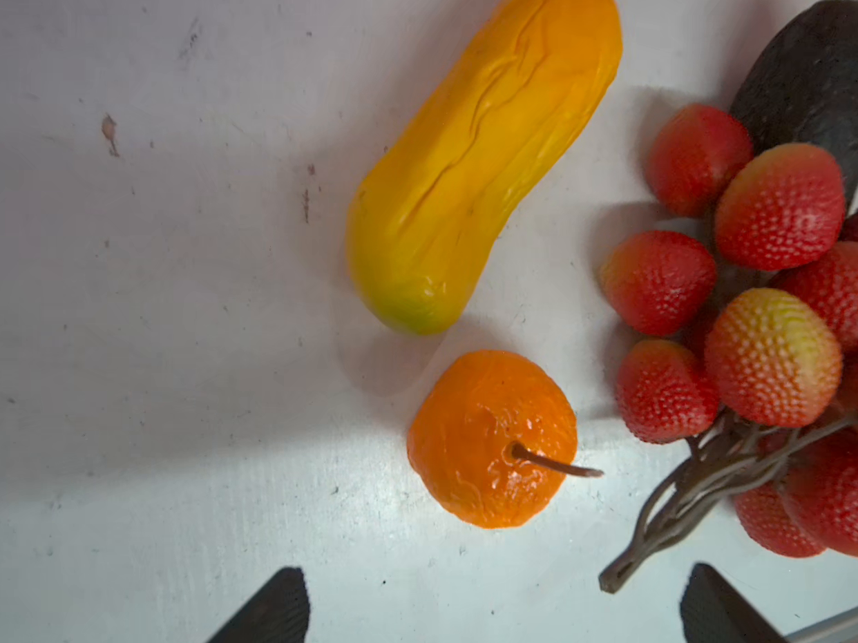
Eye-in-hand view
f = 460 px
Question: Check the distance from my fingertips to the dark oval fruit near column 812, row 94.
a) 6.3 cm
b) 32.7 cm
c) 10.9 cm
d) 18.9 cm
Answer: d

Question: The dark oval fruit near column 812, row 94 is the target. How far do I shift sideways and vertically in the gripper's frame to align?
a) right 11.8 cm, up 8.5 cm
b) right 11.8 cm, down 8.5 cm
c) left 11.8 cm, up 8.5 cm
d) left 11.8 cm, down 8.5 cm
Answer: a

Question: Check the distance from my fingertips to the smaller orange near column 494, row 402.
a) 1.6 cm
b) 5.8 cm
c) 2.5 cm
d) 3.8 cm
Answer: b

